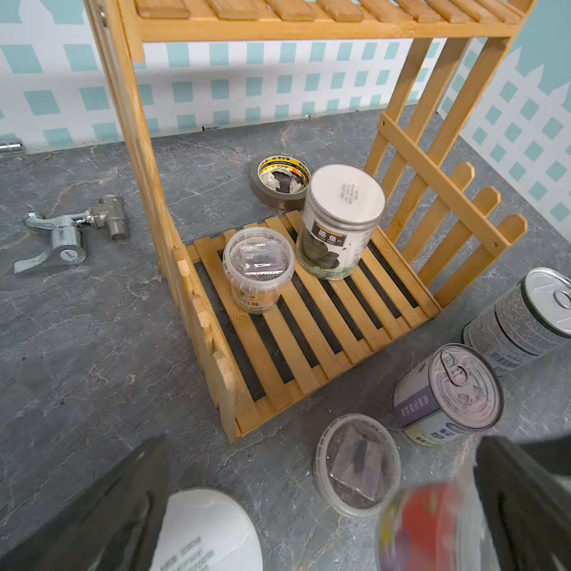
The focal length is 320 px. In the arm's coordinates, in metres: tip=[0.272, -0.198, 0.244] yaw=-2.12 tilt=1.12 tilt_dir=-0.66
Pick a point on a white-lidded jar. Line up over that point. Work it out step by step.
White-lidded jar: pixel (345, 199)
Spot straight below the gripper: (265, 505)
Gap right in the picture ≈ 0.051 m
Gap up in the picture ≈ 0.240 m
Picture right, in the arm's axes = (cos(yaw), sin(yaw)) = (cos(-2.12), sin(-2.12)) = (-0.522, -0.853)
Picture up, in the arm's axes = (-sin(yaw), cos(yaw)) = (0.853, -0.522)
Move = gap right × picture right + gap up × picture up = 0.051 × (-0.522, -0.853) + 0.240 × (0.853, -0.522) = (0.178, -0.169) m
New position = tip + move = (0.272, -0.198) + (0.178, -0.169) = (0.450, -0.367) m
Length of the move = √(0.178² + (-0.169)²) = 0.245 m
Lined up to begin with (within 0.02 m)? 0.245 ≥ 0.02, so no
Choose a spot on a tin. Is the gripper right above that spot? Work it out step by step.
Tin: pixel (447, 399)
Spot straight below the gripper: (265, 505)
Gap right in the picture ≈ 0.148 m
Gap up in the picture ≈ 0.069 m
Picture right, in the arm's axes = (cos(yaw), sin(yaw)) = (cos(-2.12), sin(-2.12)) = (-0.522, -0.853)
Picture up, in the arm's axes = (-sin(yaw), cos(yaw)) = (0.853, -0.522)
Move = gap right × picture right + gap up × picture up = 0.148 × (-0.522, -0.853) + 0.069 × (0.853, -0.522) = (-0.018, -0.162) m
New position = tip + move = (0.272, -0.198) + (-0.018, -0.162) = (0.254, -0.360) m
Length of the move = √((-0.018)² + (-0.162)²) = 0.163 m
Lined up (within 0.02 m)? 0.163 ≥ 0.02, so no
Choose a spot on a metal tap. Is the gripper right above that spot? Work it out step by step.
Metal tap: pixel (63, 227)
Spot straight below the gripper: (265, 505)
Gap right in the picture ≈ -0.243 m
Gap up in the picture ≈ 0.232 m
Picture right, in the arm's axes = (cos(yaw), sin(yaw)) = (cos(-2.12), sin(-2.12)) = (-0.522, -0.853)
Picture up, in the arm's axes = (-sin(yaw), cos(yaw)) = (0.853, -0.522)
Move = gap right × picture right + gap up × picture up = -0.243 × (-0.522, -0.853) + 0.232 × (0.853, -0.522) = (0.325, 0.086) m
New position = tip + move = (0.272, -0.198) + (0.325, 0.086) = (0.597, -0.112) m
Length of the move = √(0.325² + 0.086²) = 0.336 m
Lined up (within 0.02 m)? 0.336 ≥ 0.02, so no
